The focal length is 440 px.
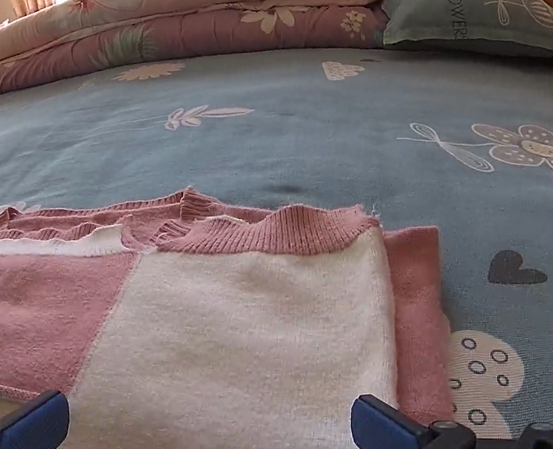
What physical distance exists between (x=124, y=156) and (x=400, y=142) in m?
0.293

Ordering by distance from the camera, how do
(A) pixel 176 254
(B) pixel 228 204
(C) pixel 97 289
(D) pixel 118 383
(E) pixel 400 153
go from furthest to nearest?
(E) pixel 400 153
(B) pixel 228 204
(A) pixel 176 254
(C) pixel 97 289
(D) pixel 118 383

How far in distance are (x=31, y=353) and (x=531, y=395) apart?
25.0cm

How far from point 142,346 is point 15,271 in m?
0.122

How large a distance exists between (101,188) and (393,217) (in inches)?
10.49

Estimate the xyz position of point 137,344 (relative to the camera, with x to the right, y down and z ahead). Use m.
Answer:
(-0.065, 0.056, 0.195)

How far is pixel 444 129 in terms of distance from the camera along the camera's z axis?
0.468 metres

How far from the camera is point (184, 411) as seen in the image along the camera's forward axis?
16.4 centimetres

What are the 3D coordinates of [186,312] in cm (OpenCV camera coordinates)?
(-4.5, 4.4, 21.4)

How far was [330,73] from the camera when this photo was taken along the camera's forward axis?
0.687 meters

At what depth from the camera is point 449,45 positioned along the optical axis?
788mm

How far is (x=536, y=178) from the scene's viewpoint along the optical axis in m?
0.364

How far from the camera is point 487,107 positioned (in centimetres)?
54.3

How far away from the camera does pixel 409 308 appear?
0.217 m

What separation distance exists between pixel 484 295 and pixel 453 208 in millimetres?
99

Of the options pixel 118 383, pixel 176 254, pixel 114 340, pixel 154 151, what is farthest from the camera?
pixel 154 151

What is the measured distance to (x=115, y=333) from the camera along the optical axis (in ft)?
0.657

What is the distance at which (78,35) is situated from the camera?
3.175 feet

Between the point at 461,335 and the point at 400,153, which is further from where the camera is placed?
the point at 400,153

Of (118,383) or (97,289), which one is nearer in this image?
(118,383)

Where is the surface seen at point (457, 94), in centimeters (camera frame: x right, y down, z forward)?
(26.6, -19.6, 58.9)

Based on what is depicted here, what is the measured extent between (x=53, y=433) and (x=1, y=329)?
134mm

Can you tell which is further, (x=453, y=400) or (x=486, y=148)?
(x=486, y=148)
